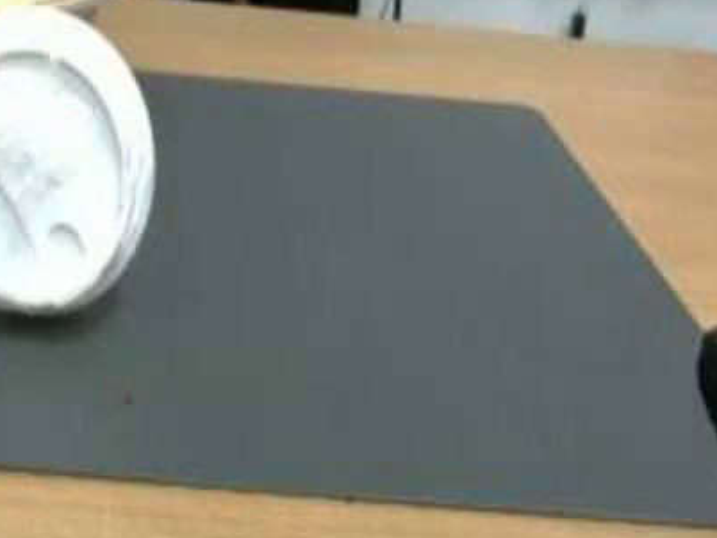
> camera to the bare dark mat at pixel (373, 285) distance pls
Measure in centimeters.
38.1 cm.
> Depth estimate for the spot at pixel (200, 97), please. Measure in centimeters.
58.2 cm.
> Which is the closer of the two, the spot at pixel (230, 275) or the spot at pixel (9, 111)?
The spot at pixel (9, 111).
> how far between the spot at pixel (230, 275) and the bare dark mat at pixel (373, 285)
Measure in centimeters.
6.2 cm.
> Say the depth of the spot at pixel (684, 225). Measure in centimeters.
47.6 cm.
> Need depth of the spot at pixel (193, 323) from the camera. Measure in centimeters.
33.8 cm.
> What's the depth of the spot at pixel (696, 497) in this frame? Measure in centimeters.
28.3 cm.
